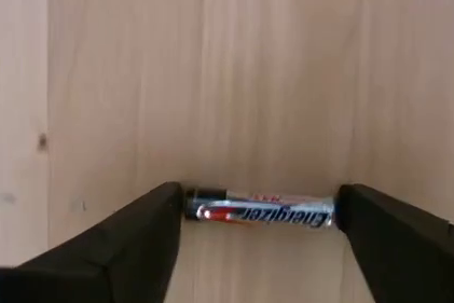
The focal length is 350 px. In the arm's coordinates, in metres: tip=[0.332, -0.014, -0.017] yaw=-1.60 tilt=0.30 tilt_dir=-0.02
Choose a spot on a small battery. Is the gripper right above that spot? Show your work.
Small battery: pixel (218, 205)
Spot straight below the gripper: (271, 195)
Gap right in the picture ≈ -0.016 m
Gap up in the picture ≈ 0.001 m
Picture right, in the arm's axes = (cos(yaw), sin(yaw)) = (cos(-1.60), sin(-1.60)) = (-0.029, -1.000)
Picture up, in the arm's axes = (-sin(yaw), cos(yaw)) = (1.000, -0.029)
Move = gap right × picture right + gap up × picture up = -0.016 × (-0.029, -1.000) + 0.001 × (1.000, -0.029) = (0.001, 0.016) m
Target = tip + move = (0.332, -0.014) + (0.001, 0.016) = (0.333, 0.002) m
Distance to move = √(0.001² + 0.016²) = 0.016 m
Lined up (within 0.02 m)? 0.016 < 0.02, so yes
